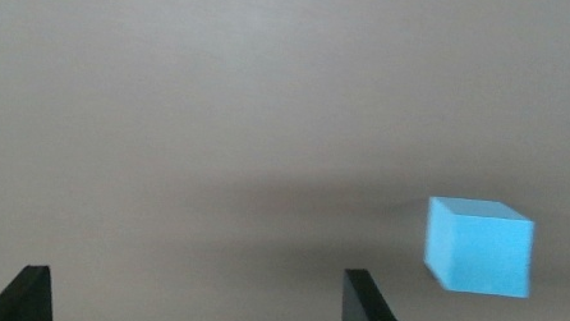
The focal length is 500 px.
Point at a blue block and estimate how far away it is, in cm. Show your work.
Pixel: (477, 241)
Edge pixels: (425, 242), (531, 251)
Size in the image = √((531 - 425)² + (251 - 242)²) = 106 px
True size ≈ 8.3 cm
Depth = focal length · true size / size in the image = 500 · 8.3 / 106 = 39.2 cm
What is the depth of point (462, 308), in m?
0.44
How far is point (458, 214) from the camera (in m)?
0.38
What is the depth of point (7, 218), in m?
0.48
